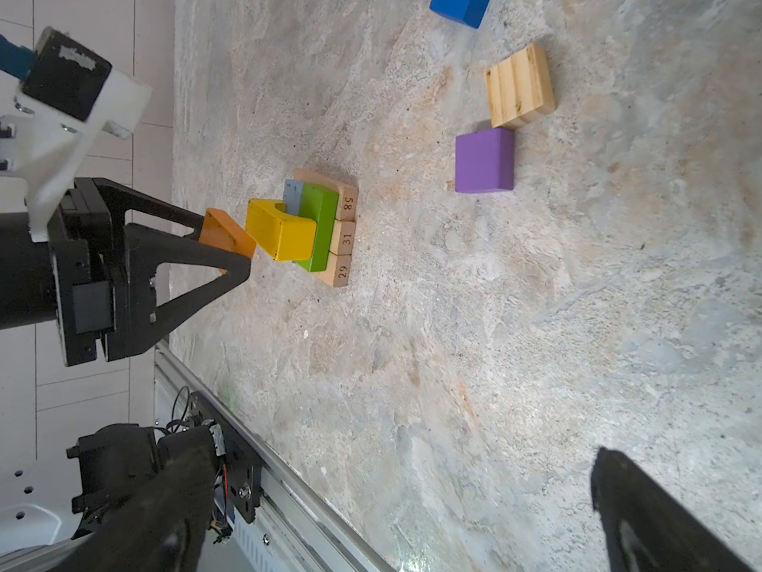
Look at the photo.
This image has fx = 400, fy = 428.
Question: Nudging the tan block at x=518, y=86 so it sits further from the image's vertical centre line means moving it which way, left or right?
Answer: right

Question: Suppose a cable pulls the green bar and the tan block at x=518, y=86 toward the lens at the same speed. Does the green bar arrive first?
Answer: no

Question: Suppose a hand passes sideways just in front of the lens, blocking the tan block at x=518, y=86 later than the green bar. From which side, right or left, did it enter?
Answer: left

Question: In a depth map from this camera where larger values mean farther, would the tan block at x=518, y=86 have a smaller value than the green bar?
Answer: yes

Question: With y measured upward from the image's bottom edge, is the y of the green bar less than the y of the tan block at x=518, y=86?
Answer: yes

